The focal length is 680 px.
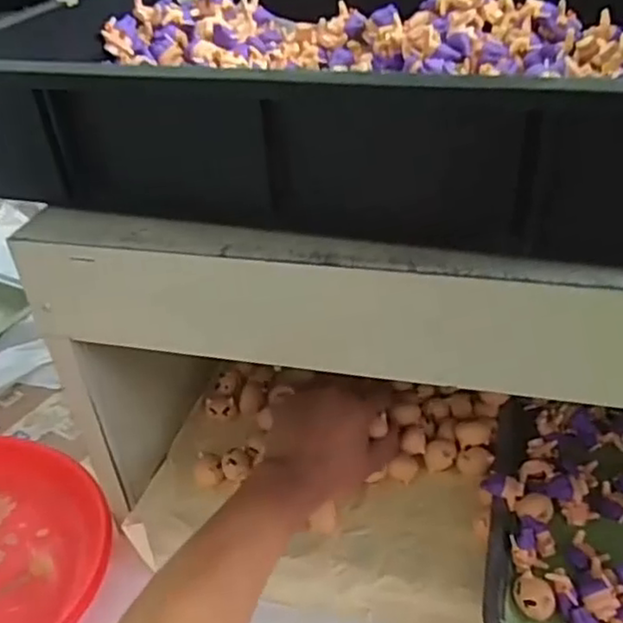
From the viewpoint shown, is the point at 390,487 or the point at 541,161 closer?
the point at 541,161

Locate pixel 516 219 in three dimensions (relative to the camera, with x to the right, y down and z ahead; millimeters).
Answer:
(95, -43, 321)

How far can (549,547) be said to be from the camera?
1.622 ft

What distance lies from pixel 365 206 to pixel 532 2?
0.865 feet

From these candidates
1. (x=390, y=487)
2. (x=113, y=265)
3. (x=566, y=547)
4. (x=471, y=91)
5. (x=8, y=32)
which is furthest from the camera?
(x=390, y=487)

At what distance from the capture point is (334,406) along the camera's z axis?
514 millimetres

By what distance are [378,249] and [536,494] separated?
27.6 cm

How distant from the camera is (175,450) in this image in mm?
600

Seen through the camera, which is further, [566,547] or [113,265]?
[566,547]

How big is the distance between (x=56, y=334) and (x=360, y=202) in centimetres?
21.5

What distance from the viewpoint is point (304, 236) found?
37.7 cm

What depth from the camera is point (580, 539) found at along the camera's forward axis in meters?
0.503

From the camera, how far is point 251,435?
1.965 feet

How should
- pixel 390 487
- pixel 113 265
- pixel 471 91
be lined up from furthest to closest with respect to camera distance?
1. pixel 390 487
2. pixel 113 265
3. pixel 471 91

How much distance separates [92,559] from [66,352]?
0.190 metres

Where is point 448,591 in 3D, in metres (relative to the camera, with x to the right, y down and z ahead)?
(0.098, 0.204, 0.488)

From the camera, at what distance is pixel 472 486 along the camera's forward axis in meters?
0.560

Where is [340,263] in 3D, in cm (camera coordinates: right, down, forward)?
(1.5, -2.5, 35.6)

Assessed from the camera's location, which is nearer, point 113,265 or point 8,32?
point 113,265

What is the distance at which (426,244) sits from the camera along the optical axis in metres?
0.355

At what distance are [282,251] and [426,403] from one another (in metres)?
0.298

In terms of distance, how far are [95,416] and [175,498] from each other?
12.8 centimetres

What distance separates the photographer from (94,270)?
396mm
